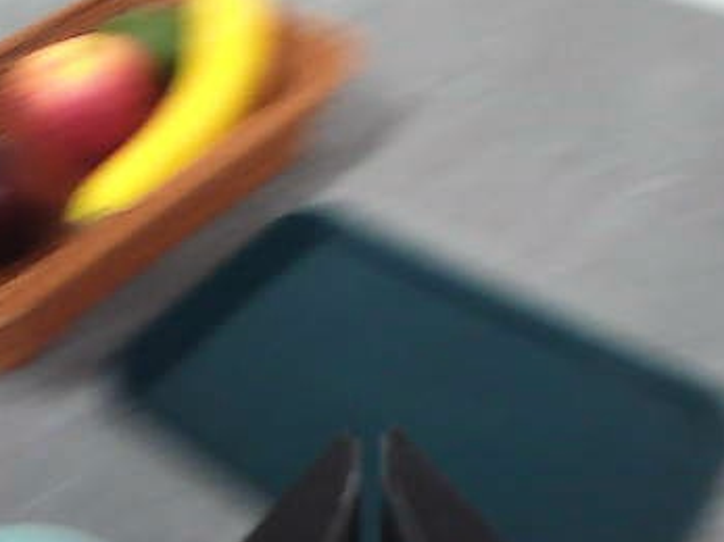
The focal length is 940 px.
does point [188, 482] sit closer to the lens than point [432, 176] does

yep

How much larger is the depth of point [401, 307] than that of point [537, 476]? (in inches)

2.9 inches

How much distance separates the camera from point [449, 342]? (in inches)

18.2 inches

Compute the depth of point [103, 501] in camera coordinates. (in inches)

16.0 inches

